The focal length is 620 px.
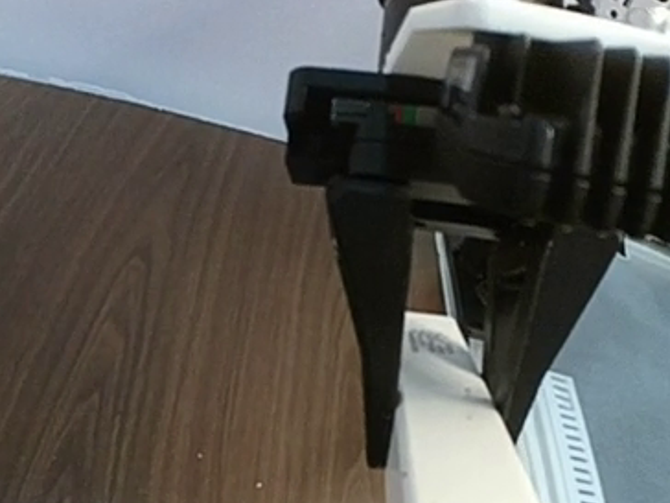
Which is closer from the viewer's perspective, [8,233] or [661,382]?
[8,233]

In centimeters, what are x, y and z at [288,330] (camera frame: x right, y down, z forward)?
(-3.7, 6.2, 48.6)

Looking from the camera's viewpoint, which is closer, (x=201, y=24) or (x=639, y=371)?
(x=639, y=371)

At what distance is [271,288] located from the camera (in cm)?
51.7

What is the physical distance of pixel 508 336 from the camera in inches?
6.23

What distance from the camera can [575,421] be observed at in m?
0.508

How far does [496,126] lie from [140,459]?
347 millimetres

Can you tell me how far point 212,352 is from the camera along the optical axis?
1.456 ft

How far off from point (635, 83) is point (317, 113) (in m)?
0.093

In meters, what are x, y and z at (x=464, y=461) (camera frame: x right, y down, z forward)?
(0.028, 0.045, 0.127)

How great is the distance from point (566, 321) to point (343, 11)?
591mm

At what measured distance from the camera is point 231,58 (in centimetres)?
69.8

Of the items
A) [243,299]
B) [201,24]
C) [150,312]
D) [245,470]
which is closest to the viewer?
[245,470]

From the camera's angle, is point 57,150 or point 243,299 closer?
point 243,299

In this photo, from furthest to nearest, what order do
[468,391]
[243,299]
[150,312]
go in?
[243,299] → [150,312] → [468,391]

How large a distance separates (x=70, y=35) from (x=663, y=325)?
2.637ft

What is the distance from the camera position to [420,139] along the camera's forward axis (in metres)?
0.146

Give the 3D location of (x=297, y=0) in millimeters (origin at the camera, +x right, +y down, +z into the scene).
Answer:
(-42, -281, 660)

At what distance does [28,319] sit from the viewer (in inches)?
16.13

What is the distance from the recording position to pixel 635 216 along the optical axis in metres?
0.074

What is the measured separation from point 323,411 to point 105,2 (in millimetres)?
533

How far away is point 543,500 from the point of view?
428mm

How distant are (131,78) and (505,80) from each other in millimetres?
714
